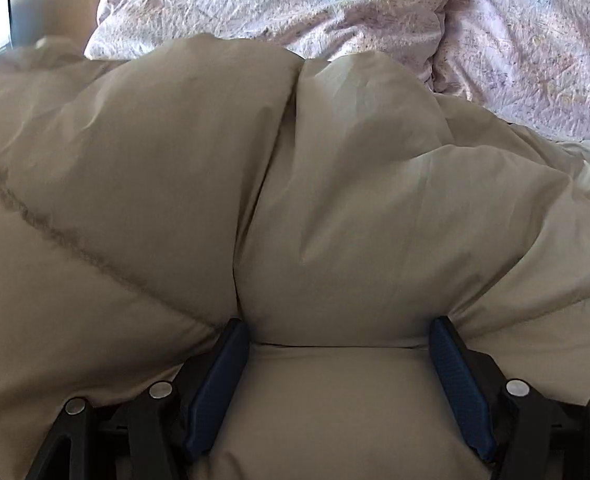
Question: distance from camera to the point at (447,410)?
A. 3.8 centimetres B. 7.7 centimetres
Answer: B

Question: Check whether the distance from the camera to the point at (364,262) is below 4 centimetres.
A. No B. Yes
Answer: A

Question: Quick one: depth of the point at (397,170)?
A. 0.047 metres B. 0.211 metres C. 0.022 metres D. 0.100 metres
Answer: D

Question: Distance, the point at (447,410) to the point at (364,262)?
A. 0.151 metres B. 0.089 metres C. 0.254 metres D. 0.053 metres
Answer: D

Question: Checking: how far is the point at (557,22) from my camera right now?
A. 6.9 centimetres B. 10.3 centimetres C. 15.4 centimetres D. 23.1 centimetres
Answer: D

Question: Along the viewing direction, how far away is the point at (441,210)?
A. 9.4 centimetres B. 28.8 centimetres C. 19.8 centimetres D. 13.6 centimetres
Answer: A

